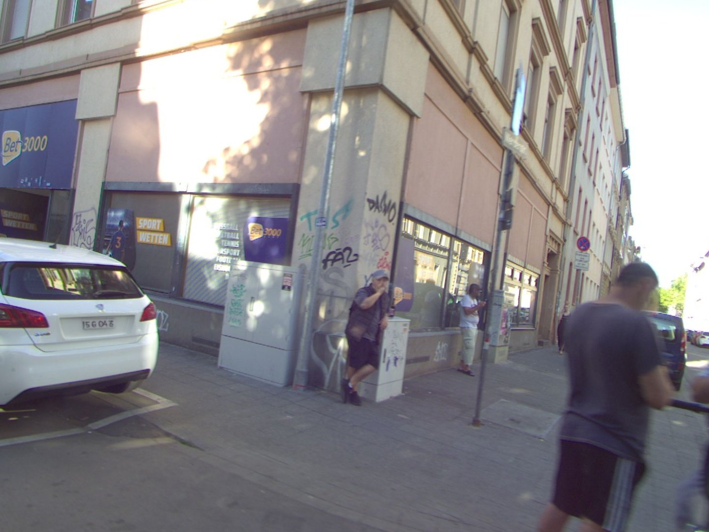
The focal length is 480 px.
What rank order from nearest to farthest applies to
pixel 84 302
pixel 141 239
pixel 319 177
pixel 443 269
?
pixel 84 302 < pixel 319 177 < pixel 141 239 < pixel 443 269

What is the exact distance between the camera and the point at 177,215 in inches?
325

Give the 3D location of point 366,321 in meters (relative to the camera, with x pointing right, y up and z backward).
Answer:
(0.14, -0.65, -5.90)

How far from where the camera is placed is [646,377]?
7.18 feet

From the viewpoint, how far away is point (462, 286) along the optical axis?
462 inches

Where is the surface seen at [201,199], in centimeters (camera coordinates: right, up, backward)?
(-255, 108, -803)

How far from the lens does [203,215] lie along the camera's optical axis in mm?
7945

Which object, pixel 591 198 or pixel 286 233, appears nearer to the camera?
pixel 286 233

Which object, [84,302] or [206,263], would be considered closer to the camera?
[84,302]

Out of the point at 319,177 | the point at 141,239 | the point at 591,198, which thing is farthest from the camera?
the point at 591,198

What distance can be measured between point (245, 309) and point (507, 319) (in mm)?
7390

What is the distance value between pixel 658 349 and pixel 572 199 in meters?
21.6

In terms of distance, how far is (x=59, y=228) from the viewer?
10553 millimetres

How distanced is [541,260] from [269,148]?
1235 cm

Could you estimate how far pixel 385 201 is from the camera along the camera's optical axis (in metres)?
6.76

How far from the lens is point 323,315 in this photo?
6.50 meters

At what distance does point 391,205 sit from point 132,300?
3754mm

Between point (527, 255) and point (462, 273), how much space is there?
18.5 ft

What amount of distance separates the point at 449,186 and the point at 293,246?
343cm

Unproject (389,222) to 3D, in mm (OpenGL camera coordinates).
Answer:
(499, 594, -6942)

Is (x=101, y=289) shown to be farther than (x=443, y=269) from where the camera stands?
No

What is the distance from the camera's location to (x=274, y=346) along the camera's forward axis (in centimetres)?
623

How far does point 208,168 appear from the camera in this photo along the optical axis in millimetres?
7837
